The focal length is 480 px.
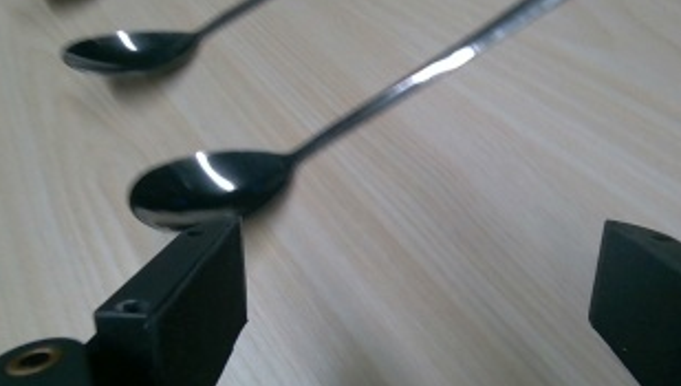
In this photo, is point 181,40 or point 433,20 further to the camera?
point 181,40

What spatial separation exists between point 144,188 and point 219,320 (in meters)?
0.08

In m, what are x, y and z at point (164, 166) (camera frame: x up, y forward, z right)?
(0.008, 0.158, -0.056)

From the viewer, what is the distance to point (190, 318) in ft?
0.24

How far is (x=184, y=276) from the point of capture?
0.07m

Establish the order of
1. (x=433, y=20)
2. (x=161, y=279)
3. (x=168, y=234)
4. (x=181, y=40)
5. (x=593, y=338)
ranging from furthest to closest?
(x=181, y=40) → (x=433, y=20) → (x=168, y=234) → (x=593, y=338) → (x=161, y=279)

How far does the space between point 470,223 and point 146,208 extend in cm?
9.7

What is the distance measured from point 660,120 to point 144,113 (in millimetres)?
186

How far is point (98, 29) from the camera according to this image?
0.24 metres

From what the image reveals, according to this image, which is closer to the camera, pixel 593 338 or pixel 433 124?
pixel 593 338

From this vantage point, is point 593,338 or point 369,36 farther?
point 369,36

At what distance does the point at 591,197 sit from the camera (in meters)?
0.14

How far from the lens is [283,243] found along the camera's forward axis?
0.15m

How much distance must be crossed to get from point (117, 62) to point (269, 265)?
115 mm

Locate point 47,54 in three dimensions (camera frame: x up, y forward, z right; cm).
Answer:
(6.5, 23.5, -13.7)

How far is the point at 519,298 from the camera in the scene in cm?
12.5

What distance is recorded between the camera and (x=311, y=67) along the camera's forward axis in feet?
0.62

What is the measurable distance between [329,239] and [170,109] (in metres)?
0.09

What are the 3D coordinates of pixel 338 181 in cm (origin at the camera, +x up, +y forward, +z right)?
(0.4, 15.9, 0.0)

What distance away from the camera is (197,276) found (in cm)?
7.6

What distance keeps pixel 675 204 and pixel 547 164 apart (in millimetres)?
36

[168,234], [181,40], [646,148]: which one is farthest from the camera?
[181,40]

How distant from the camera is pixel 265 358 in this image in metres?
0.13
